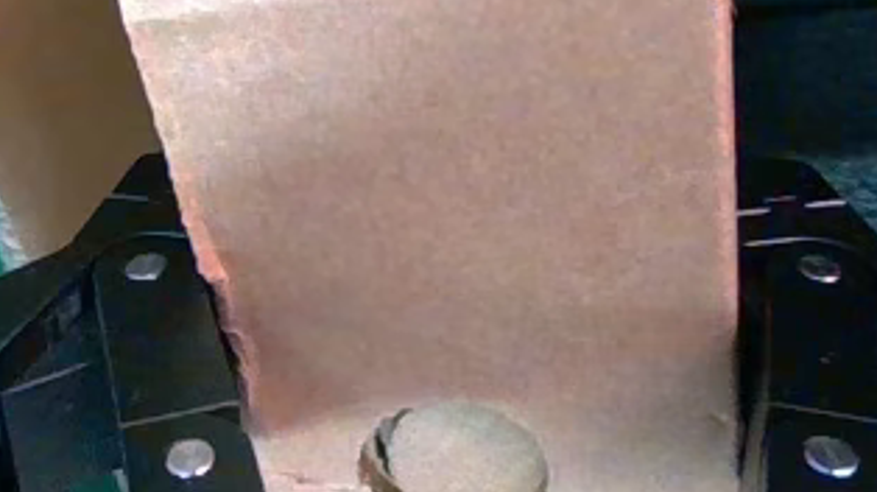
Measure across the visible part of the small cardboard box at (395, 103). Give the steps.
Actual size: about 5.6 cm
Edges: (171, 163), (733, 13)
Size in the image = sqrt((733 - 171)^2 + (163 - 13)^2) = 582 px
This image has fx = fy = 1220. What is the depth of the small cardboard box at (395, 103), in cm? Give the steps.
Depth = focal length * actual size / size in the image = 1220 * 5.6 / 582 = 11.7 cm
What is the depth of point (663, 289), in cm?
12.3
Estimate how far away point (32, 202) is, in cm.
23.0
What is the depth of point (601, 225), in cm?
12.0
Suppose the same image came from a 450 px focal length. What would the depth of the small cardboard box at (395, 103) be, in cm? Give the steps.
Depth = focal length * actual size / size in the image = 450 * 5.6 / 582 = 4.3 cm
